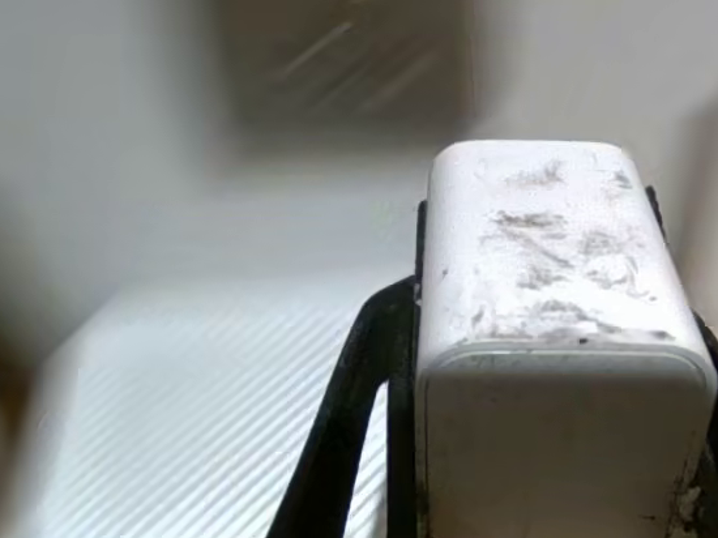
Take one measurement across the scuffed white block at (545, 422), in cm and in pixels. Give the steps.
True span ≈ 3.3 cm
Opposite edges: (417, 422), (709, 422)
Span in the image = 709 - 417 = 292 px
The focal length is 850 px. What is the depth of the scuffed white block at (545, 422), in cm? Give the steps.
Depth = focal length * true span / span in the image = 850 * 3.3 / 292 = 9.6 cm
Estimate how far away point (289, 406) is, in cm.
30.4
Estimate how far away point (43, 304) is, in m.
0.317
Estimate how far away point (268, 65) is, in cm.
25.2
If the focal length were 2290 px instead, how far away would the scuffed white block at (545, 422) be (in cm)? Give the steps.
Depth = focal length * true span / span in the image = 2290 * 3.3 / 292 = 25.9 cm
